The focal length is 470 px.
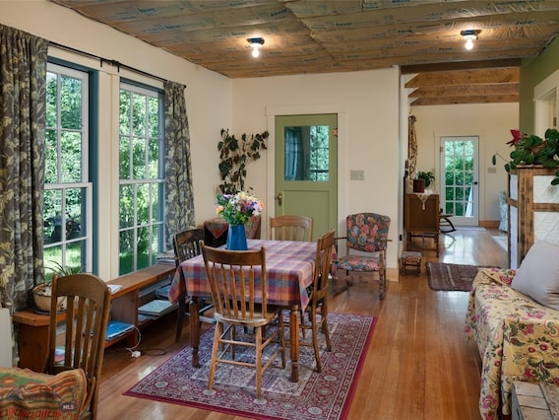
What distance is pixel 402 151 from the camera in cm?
657

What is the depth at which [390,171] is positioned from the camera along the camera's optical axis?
18.6 ft

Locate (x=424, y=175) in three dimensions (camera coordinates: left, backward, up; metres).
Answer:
(-3.14, -10.12, 0.76)

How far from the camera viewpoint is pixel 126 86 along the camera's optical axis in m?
4.18

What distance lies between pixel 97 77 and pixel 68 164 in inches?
29.7

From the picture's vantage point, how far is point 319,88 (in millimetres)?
5903

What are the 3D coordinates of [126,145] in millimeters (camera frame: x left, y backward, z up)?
(1382, -4199, 582)

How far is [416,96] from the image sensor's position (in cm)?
968

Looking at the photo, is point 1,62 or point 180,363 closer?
point 1,62

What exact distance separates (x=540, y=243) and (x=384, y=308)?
5.50 feet

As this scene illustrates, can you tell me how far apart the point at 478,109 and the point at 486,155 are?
3.58ft

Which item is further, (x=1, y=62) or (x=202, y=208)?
(x=202, y=208)

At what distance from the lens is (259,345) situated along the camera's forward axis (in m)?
2.85

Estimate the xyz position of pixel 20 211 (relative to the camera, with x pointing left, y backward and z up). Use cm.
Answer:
(164, -293, -1)

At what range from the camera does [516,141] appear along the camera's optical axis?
161 inches

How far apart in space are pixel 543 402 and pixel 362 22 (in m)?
2.96

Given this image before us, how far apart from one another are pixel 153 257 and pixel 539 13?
12.9ft

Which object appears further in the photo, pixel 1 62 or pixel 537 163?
pixel 537 163

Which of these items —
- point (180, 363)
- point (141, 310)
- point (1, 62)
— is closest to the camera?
point (1, 62)

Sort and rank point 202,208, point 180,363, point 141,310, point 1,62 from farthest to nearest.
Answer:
point 202,208 → point 141,310 → point 180,363 → point 1,62

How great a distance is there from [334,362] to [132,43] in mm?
3195

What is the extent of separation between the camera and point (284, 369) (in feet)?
10.5

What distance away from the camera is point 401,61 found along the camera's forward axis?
5.18 metres
